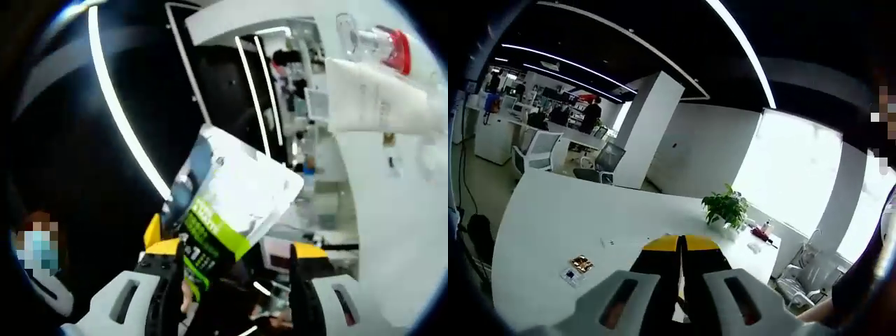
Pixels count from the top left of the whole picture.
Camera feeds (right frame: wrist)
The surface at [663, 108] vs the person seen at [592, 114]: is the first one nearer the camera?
yes
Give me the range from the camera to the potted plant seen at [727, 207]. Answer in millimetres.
The potted plant seen at [727, 207] sits about 1005mm away.
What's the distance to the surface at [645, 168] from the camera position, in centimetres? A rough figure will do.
It's about 315cm away.
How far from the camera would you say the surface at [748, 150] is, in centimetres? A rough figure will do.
I'd say 247cm.
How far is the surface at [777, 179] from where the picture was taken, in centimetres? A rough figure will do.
Maybe 203cm.
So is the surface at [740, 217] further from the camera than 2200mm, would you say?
no
